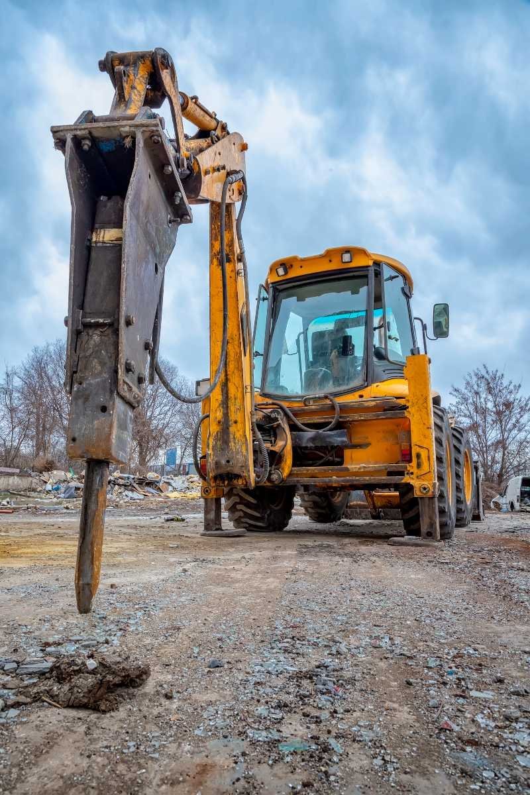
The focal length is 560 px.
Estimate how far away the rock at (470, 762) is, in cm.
137.5
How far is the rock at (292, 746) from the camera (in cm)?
143.0
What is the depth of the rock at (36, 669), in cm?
182.4
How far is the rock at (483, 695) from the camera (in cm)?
176.2
